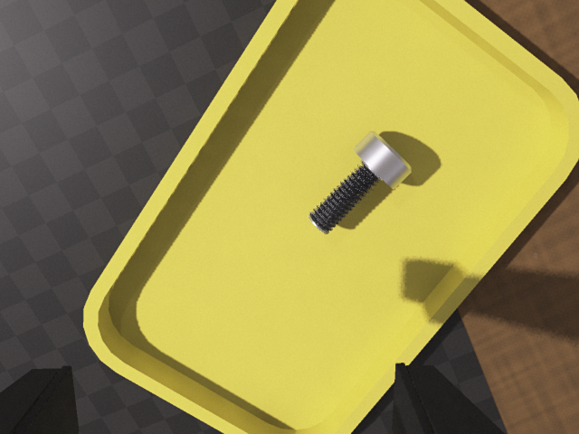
Which one is closer to the lens, point (478,386) or the bolt at (357,185), in this image?
Answer: the bolt at (357,185)
How far from the camera would you say point (431,8) is? I need it in m. Roughly is fine.
Answer: roughly 0.21 m
What is the distance between the camera and the tray at (390,271)? I need it in m. Roughly is fine.
Answer: roughly 0.24 m
Range to point (124,429)? I need it in m. Roughly is fine.
Answer: roughly 0.26 m
Is the distance from the camera to point (436,61) greater than the distance to point (242,416)?
Answer: no
